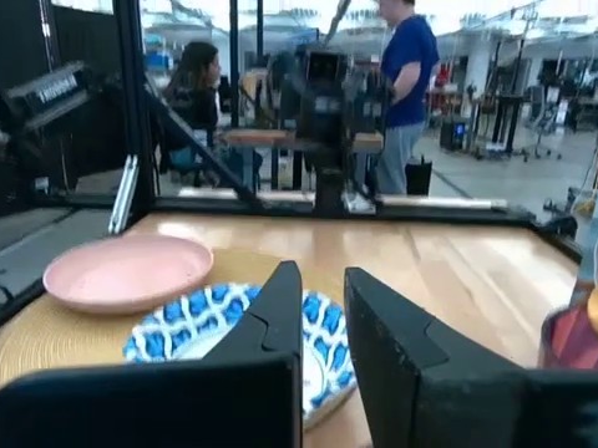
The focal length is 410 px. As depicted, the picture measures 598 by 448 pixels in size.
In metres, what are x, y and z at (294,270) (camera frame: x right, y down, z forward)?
(-0.001, 0.011, 0.100)

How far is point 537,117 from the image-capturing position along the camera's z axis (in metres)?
4.491

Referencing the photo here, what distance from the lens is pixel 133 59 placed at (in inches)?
27.20

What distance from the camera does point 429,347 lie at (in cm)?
6.7

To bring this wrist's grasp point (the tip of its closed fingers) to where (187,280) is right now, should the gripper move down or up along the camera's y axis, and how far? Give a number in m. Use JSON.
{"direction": "down", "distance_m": 0.052}

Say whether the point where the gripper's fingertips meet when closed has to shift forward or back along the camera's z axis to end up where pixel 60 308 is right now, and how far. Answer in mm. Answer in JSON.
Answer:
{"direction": "forward", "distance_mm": 334}

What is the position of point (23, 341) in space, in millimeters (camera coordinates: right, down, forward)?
(-268, 114, 384)

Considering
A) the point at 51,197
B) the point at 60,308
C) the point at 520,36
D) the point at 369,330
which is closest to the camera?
the point at 369,330

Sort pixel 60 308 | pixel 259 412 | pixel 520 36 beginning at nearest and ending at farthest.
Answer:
pixel 259 412, pixel 60 308, pixel 520 36

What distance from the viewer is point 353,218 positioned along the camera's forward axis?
2.598 feet

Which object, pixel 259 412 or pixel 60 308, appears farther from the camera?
pixel 60 308

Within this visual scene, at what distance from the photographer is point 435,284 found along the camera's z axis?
54.3 centimetres

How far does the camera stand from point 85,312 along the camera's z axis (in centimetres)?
43.4

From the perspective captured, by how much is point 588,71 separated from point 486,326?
5078 mm

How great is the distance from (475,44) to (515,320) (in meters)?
4.718

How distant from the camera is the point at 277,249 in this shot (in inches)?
25.23

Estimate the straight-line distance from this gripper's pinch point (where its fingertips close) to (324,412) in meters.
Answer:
0.197

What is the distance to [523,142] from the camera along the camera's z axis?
4.565 meters

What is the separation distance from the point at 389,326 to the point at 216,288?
1.131 ft

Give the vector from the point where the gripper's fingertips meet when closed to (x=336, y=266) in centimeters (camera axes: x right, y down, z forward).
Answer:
(4.6, 4.4, 47.6)

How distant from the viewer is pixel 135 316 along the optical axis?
432 mm

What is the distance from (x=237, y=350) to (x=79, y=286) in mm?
475

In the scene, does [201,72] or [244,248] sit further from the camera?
[201,72]

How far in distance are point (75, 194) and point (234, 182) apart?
1.194 ft

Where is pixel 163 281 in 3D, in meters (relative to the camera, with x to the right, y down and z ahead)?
(-0.166, 0.071, 0.493)

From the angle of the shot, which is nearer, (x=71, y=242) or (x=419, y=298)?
(x=419, y=298)

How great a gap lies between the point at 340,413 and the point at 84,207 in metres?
0.712
